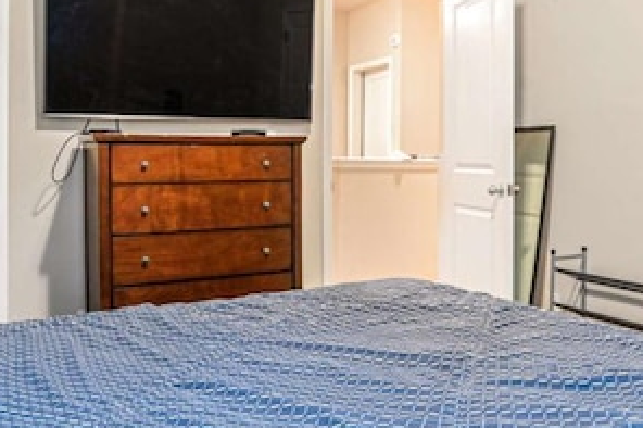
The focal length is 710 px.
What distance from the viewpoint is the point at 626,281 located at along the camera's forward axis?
3.05m

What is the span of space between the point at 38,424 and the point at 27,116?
2348mm

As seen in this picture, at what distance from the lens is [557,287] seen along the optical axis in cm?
347

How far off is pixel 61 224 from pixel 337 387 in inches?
92.7

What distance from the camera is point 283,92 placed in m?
3.52

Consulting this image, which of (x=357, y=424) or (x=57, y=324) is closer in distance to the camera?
(x=357, y=424)

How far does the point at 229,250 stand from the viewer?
297cm

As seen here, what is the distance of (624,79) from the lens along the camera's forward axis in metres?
3.02

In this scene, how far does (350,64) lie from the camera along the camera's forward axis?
272 inches

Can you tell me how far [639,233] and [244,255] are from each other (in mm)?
1702

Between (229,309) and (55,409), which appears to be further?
(229,309)

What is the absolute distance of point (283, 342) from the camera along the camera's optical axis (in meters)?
1.40

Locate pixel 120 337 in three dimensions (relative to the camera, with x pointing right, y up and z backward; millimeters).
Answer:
(-395, -243, -1483)

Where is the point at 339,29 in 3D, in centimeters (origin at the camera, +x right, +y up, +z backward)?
(20, 185, -696)

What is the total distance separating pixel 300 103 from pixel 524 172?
122 centimetres

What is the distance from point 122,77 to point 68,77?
217 millimetres

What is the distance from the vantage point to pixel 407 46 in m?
6.07

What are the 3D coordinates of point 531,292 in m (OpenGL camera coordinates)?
(1.08, -0.40, -3.60)

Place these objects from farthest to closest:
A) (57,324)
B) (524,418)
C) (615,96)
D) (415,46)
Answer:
1. (415,46)
2. (615,96)
3. (57,324)
4. (524,418)

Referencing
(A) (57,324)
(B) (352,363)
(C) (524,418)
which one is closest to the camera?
(C) (524,418)

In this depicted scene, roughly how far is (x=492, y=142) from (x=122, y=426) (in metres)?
2.79

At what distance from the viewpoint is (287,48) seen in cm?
351
